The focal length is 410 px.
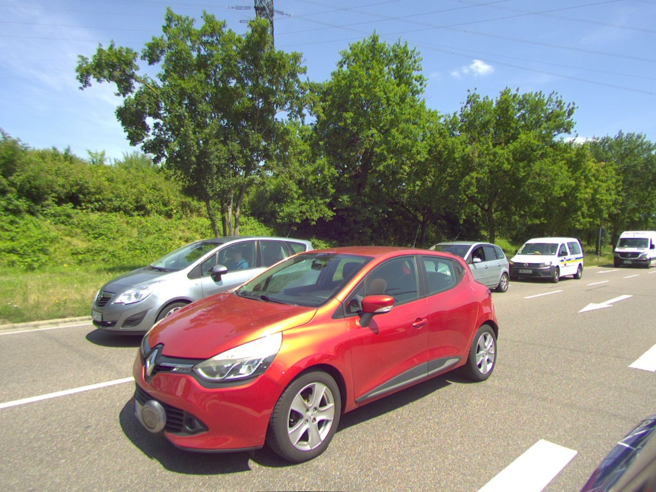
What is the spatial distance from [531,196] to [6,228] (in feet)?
85.7

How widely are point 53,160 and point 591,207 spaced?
36994mm

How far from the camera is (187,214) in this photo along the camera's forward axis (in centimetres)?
2345

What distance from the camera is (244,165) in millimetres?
12966

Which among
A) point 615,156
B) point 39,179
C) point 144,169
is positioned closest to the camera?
point 39,179

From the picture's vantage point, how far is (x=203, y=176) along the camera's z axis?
1162 centimetres

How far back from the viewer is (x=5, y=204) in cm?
1570

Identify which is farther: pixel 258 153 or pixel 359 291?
pixel 258 153

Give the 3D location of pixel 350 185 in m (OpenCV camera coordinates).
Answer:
(1.47, -3.99, 27.93)

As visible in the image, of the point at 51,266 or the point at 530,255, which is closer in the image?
the point at 51,266

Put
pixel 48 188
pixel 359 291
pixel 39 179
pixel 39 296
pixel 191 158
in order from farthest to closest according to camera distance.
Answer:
1. pixel 48 188
2. pixel 39 179
3. pixel 191 158
4. pixel 39 296
5. pixel 359 291

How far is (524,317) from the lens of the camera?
8.40 m

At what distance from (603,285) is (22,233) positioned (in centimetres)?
2167

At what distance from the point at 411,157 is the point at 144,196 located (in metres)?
16.4

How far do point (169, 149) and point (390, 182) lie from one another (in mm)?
19077

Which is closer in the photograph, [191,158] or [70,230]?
[191,158]

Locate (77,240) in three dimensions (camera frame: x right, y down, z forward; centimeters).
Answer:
(-1056, -23, 1650)

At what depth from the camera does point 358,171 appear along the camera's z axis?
28.2 metres

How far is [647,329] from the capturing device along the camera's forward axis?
7.49 metres

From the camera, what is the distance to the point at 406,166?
26.0 metres

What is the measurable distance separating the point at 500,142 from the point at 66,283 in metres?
24.1

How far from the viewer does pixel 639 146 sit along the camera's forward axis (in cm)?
4588

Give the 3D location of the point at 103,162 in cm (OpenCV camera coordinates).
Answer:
(-1397, -501, 2438)
